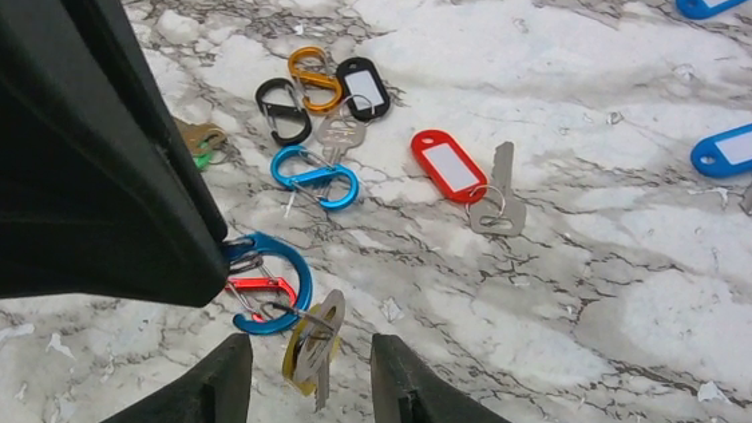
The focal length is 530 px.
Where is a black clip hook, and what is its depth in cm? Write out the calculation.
Pixel: (270, 110)
Edges: (268, 119), (299, 104)
Size in the image = √((299 - 268)² + (119 - 104)²) = 34 px
Real size ≈ 1.9 cm
Distance from the camera = focal length · real size / size in the image = 530 · 1.9 / 34 = 29.6 cm
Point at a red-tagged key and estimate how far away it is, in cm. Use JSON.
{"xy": [440, 155], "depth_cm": 25.6}
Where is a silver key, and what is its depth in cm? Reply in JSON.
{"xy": [485, 220], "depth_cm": 23.9}
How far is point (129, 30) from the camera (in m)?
0.081
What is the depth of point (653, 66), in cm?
26.2
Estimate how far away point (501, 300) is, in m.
0.221
